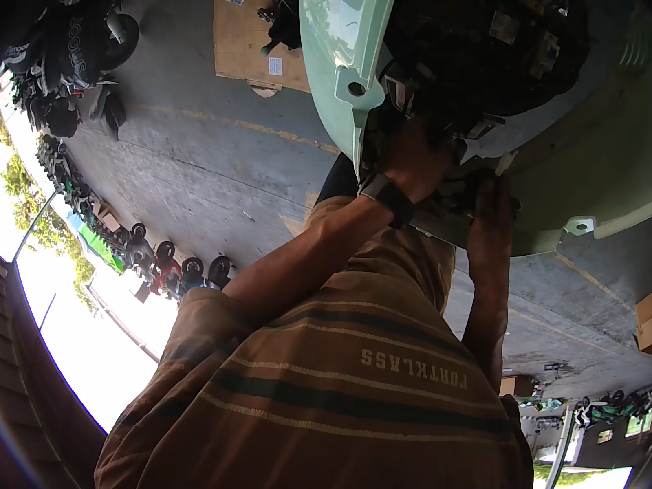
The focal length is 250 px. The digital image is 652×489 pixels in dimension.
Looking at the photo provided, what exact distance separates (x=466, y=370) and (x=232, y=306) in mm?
248

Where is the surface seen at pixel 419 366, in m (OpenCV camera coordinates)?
(0.081, 0.108, 0.190)

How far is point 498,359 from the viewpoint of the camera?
263mm

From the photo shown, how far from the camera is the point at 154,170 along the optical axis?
101.32 inches

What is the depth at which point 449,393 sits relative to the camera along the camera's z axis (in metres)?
0.175

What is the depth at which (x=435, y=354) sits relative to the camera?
20.7 cm

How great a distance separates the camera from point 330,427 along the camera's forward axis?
0.432 feet

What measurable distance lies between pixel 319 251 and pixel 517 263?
1.709m

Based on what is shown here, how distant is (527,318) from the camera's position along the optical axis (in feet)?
5.575

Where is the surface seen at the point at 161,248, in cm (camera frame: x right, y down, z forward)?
(-371.9, 10.0, 479.7)

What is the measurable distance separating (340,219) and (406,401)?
17.1 centimetres

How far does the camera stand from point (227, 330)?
0.211 m

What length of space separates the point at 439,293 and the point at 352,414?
34.0 cm

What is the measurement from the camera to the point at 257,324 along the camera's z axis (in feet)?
0.753

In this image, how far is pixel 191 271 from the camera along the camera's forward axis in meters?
4.677

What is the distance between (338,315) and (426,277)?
26.3 cm

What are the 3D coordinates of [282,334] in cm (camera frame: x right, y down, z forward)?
(-3.6, 7.3, 19.6)
